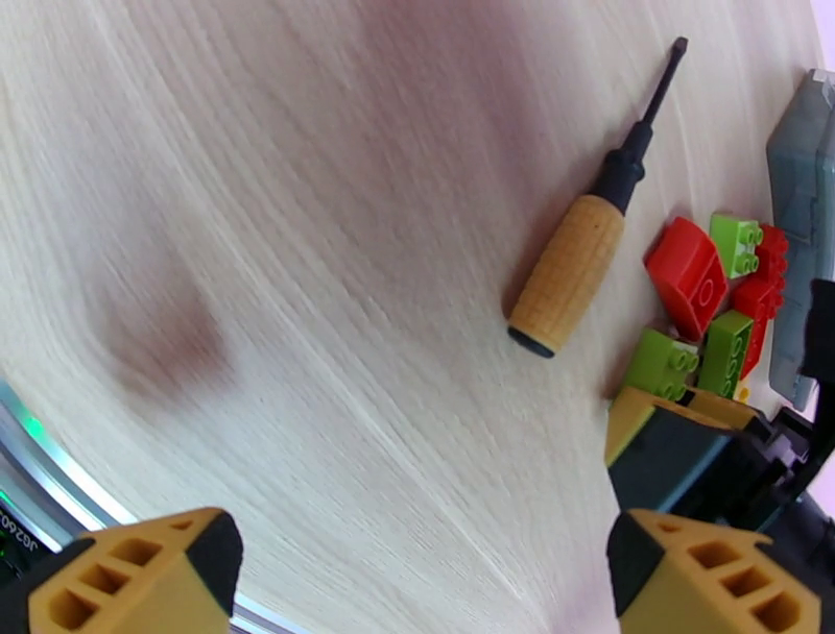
**How should the jaws travel relative to themselves to get to the wooden-handled screwdriver?**
42 mm to the right, 34 mm up and 64 mm forward

**From the TCP, which is closer: the green lego @ (662, 364) or the lime square brick @ (729, 333)?**
The green lego

